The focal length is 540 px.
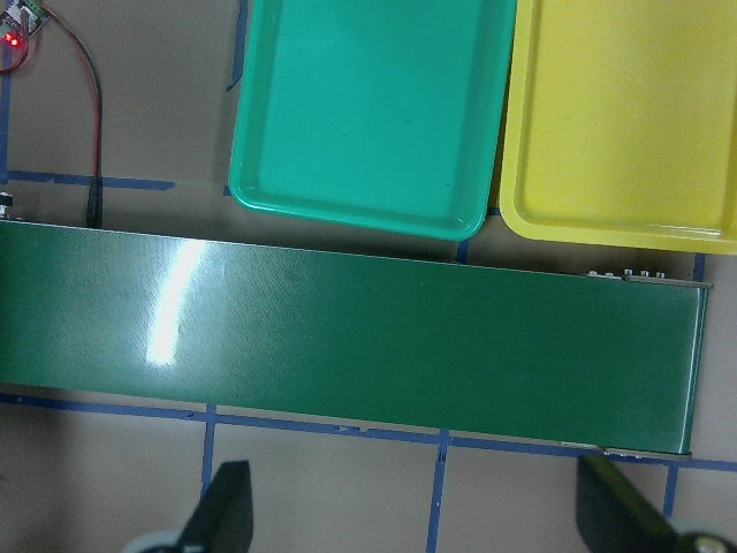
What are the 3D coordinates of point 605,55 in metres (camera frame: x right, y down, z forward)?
(0.231, -0.218, 0.528)

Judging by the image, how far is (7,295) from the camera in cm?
48.7

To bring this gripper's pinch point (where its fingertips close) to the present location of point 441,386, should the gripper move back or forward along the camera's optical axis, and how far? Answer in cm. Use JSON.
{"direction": "forward", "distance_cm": 32.0}

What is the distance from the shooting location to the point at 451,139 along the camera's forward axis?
1.766 feet

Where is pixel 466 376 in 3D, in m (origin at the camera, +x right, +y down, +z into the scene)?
(0.086, 0.089, 0.479)

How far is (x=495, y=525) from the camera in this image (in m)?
0.556

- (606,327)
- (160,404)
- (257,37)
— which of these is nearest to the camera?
(606,327)

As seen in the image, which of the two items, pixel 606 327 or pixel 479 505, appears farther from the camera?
pixel 479 505

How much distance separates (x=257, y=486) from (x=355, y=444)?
11.4 cm

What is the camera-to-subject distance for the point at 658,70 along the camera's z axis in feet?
1.726

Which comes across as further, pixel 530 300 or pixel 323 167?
pixel 323 167

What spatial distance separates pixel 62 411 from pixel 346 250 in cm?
34.8

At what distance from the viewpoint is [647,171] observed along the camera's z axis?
0.532 m

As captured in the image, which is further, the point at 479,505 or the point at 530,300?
the point at 479,505

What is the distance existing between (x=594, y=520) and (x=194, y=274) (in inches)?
16.38

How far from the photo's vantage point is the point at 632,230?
0.518m

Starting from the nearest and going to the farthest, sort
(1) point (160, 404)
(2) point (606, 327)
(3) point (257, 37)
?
1. (2) point (606, 327)
2. (3) point (257, 37)
3. (1) point (160, 404)

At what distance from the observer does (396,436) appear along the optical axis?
1.818 ft

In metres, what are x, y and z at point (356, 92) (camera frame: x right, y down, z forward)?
(-0.015, -0.185, 0.540)

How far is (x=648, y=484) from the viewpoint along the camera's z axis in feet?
1.799

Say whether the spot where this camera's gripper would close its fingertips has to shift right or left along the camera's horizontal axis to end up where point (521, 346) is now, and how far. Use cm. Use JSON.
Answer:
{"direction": "right", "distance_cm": 12.2}

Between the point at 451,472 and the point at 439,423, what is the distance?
105 mm

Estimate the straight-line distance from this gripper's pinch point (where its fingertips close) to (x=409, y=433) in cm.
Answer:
40.8

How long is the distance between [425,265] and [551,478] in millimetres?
268

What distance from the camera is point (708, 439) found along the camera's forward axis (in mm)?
543

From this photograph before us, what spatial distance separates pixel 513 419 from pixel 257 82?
40.3 cm

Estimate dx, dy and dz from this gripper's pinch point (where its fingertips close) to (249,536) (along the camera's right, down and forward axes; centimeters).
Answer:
(-4.5, 1.3, -1.5)
